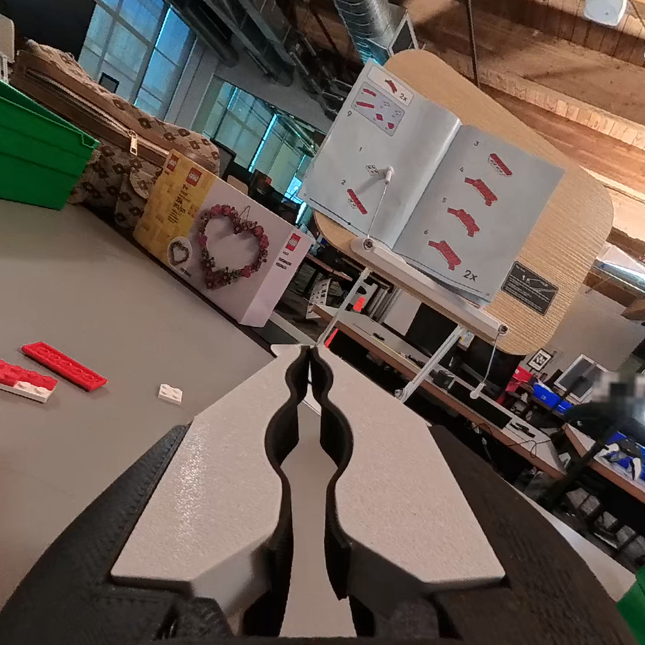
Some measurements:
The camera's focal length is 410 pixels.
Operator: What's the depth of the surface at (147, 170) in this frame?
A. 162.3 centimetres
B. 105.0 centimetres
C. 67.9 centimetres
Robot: C
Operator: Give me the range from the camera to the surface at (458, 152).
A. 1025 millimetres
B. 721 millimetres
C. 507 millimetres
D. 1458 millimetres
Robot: C
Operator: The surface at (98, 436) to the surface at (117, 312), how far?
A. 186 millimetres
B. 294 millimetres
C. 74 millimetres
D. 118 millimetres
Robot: A
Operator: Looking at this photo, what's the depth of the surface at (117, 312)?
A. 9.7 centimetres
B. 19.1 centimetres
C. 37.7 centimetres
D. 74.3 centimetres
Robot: C
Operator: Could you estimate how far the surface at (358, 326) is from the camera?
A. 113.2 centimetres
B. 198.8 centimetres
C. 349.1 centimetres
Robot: B
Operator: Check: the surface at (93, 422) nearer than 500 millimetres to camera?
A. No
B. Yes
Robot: B
